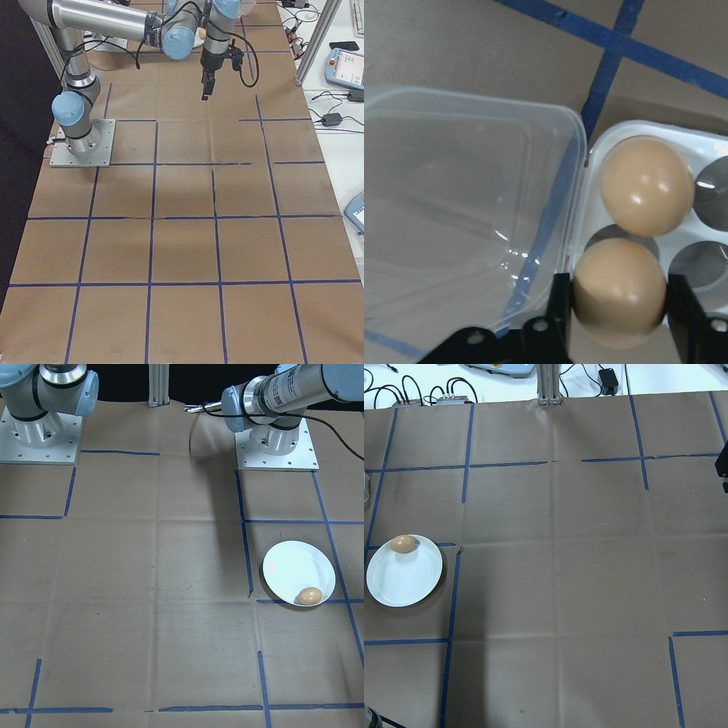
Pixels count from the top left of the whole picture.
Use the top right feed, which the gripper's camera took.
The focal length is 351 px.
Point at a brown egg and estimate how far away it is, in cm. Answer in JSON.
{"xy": [619, 293], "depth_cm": 13.6}
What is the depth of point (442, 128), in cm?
18.3
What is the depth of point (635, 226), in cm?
15.5
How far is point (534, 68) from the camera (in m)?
0.188
